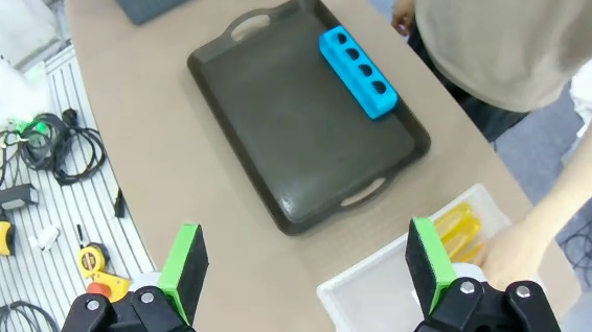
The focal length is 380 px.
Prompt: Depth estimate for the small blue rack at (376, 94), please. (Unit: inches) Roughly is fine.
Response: Around 23in.

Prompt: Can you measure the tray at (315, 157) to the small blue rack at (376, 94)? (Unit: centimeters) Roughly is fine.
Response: Just about 14cm.

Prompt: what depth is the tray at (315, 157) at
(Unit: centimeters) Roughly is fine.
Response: The depth is 62cm.

